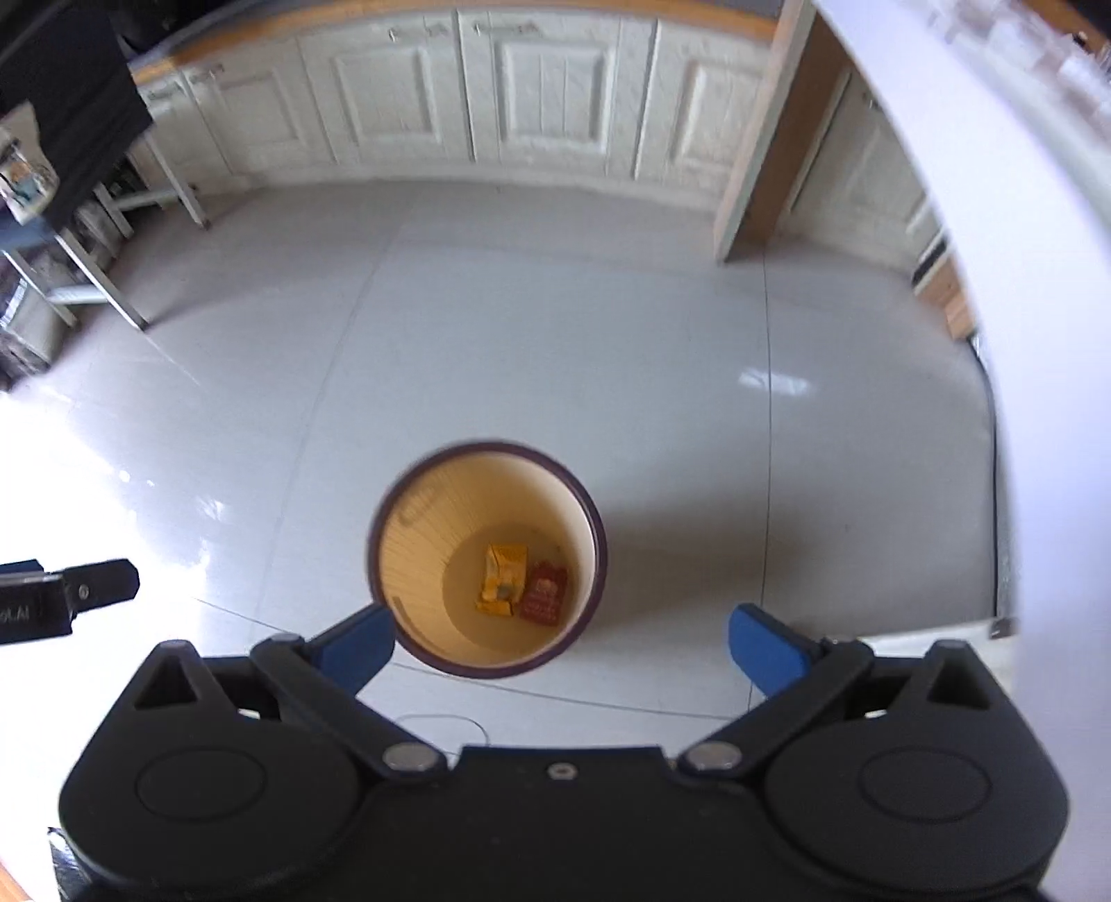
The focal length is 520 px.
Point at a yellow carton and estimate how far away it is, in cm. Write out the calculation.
Position in the image: (502, 569)
Endpoints: (499, 616), (509, 545)
Apparent size = sqrt((509 - 499)^2 + (616 - 545)^2) = 72 px
Actual size ≈ 10.0 cm
Depth = focal length * actual size / apparent size = 520 * 10.0 / 72 = 72.2 cm
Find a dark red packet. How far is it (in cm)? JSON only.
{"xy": [546, 592], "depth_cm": 69.5}
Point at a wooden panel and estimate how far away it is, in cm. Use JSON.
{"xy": [764, 139], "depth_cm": 64.2}
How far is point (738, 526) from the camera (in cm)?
75.6
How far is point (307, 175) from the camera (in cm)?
97.9
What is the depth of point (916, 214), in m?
0.787
